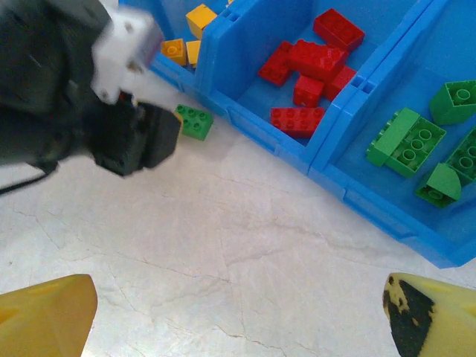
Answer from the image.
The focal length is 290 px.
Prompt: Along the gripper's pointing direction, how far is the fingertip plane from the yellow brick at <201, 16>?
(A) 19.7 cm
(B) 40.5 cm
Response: (B)

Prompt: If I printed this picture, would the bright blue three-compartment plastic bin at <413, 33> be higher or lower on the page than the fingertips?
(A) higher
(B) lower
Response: (A)

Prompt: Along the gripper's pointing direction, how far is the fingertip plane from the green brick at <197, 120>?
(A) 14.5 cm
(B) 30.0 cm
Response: (B)

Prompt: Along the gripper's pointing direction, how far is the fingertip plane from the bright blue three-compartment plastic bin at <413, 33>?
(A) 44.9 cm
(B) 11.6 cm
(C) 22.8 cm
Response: (C)

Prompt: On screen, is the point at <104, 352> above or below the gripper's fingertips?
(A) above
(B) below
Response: (B)

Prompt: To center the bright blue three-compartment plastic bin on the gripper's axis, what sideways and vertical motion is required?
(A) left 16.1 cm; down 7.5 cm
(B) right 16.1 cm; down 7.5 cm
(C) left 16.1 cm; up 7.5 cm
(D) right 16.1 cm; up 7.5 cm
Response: (D)

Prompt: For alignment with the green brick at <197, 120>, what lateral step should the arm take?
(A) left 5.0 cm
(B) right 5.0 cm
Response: (A)

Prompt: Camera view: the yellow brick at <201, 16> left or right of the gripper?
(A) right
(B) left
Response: (B)

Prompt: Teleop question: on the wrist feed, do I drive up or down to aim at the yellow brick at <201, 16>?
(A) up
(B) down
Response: (A)

